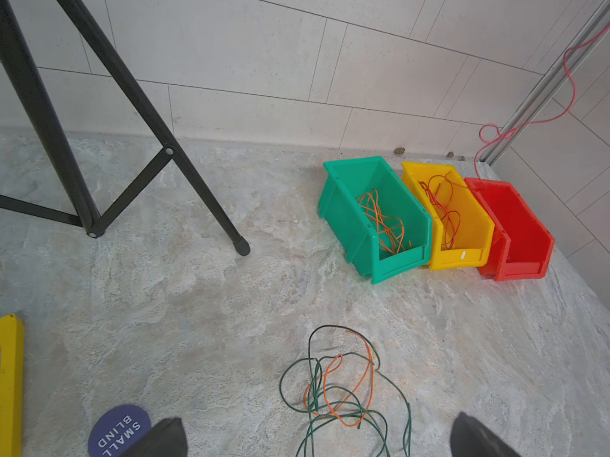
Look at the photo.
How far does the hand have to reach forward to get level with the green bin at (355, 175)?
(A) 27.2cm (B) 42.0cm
B
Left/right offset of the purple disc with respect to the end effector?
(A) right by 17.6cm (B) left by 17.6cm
B
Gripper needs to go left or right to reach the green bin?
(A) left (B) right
B
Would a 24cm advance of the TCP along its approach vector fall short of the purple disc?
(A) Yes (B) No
B
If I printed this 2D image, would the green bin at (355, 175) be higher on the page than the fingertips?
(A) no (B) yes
B
